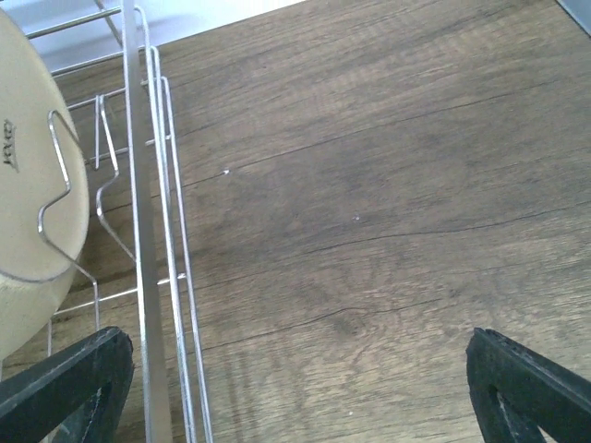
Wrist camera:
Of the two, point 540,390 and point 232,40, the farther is point 232,40.
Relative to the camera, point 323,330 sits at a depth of 0.216 m.
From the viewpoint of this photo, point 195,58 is 0.330 m away.
